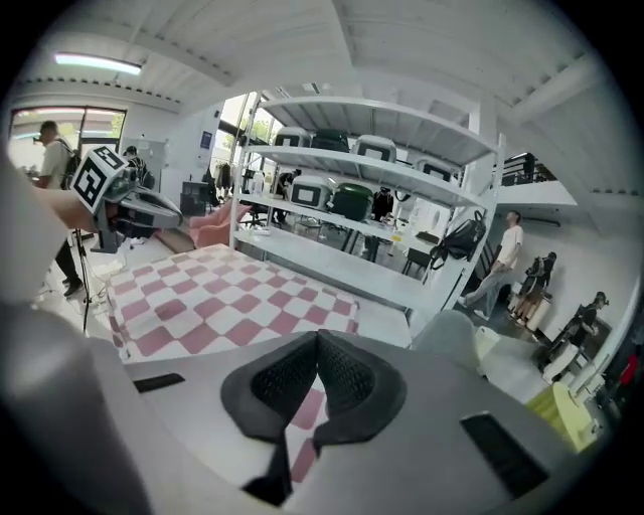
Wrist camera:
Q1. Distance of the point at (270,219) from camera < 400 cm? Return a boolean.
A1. true

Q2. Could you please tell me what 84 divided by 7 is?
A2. 84 divided by 7 is 12.

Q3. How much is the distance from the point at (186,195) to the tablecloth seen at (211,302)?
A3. ~417 cm

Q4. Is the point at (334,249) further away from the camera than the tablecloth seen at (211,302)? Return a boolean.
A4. true

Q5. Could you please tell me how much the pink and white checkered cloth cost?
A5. I'm sorry, but the photo doesn't show what the checkered cloth cost.

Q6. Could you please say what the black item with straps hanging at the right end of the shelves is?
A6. A backpack

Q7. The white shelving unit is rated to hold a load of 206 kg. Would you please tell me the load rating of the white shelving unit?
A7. The white shelving unit is rated to hold 206 kg.

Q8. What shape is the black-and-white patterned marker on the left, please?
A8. Roughly square

